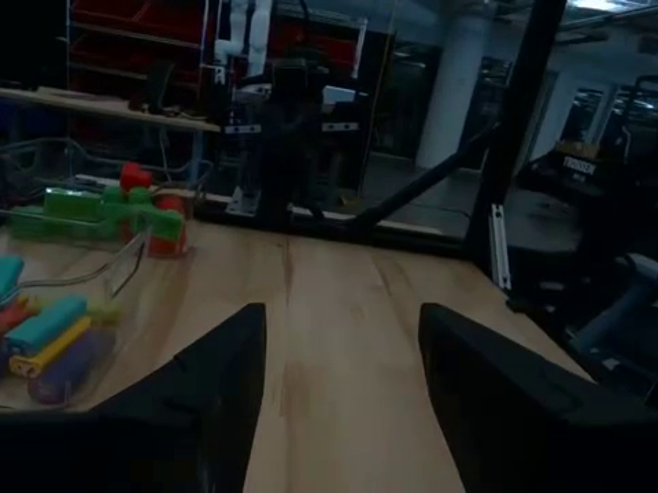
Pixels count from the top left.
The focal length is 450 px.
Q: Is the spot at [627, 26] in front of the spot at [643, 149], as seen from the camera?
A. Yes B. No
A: B. No
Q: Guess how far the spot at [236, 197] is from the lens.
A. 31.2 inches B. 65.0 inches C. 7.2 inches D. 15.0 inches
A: A. 31.2 inches
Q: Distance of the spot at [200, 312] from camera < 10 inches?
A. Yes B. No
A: B. No
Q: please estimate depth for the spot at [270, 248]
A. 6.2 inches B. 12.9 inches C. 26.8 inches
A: C. 26.8 inches
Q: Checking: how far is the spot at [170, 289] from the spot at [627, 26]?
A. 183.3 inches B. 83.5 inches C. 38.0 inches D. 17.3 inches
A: A. 183.3 inches
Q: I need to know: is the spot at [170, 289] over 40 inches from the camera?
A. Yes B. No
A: B. No
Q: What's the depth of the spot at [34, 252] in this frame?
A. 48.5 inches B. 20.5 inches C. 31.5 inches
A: B. 20.5 inches
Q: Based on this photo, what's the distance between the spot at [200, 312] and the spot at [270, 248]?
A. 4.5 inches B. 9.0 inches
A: B. 9.0 inches
